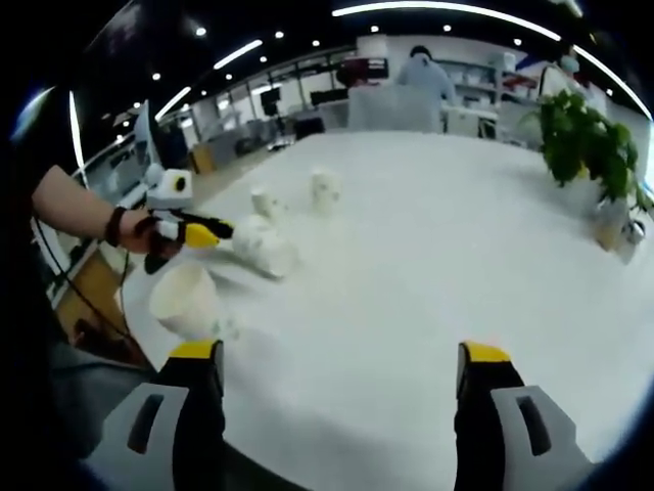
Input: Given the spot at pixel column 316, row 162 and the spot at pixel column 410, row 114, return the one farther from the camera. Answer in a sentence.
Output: I think the spot at pixel column 410, row 114.
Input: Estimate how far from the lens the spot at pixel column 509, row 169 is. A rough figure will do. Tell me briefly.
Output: Maybe 49 centimetres.
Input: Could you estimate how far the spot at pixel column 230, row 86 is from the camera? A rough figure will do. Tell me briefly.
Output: 379 centimetres from the camera.
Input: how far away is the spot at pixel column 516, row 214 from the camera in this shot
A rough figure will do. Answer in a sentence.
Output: That's 31 centimetres.
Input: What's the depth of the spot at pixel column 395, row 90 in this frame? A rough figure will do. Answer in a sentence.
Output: It's roughly 87 centimetres from the lens.
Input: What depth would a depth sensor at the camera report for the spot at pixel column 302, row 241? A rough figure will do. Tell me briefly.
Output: Somewhere near 34 centimetres.
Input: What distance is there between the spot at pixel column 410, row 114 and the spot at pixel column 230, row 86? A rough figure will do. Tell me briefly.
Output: Close to 539 centimetres.
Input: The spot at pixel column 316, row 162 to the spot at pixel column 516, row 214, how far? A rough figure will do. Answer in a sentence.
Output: My estimate is 60 centimetres.
